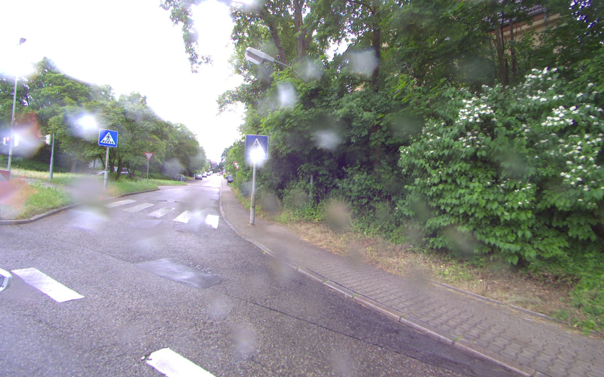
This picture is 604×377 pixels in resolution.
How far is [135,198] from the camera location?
16.8m

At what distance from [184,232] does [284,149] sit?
13.3ft

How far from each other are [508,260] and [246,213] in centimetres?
1109

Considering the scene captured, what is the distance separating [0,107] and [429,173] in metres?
55.4

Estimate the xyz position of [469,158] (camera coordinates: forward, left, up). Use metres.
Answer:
(5.68, -3.05, 0.68)

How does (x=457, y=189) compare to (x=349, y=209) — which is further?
(x=349, y=209)

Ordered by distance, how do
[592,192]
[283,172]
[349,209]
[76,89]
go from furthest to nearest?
[76,89] → [283,172] → [349,209] → [592,192]

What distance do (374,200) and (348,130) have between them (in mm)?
2039

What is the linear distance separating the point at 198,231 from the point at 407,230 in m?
5.94

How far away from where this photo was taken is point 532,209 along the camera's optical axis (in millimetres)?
5411

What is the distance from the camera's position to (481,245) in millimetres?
6117

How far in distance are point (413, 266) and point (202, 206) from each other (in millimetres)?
13221

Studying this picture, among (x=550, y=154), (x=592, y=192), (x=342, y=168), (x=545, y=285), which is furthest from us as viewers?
(x=342, y=168)

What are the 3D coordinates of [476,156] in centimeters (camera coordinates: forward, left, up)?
(593, -330, 75)

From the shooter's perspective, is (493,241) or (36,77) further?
(36,77)

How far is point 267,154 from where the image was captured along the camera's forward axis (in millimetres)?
11349

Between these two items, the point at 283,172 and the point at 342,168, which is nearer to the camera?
the point at 342,168

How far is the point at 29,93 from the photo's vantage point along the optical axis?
37.6 metres

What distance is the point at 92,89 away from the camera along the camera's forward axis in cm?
4234

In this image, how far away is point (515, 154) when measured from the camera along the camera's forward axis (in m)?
5.37

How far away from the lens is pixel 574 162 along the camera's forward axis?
507 centimetres

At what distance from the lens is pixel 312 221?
35.4 ft

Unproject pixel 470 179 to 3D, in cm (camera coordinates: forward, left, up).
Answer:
(589, -317, 32)
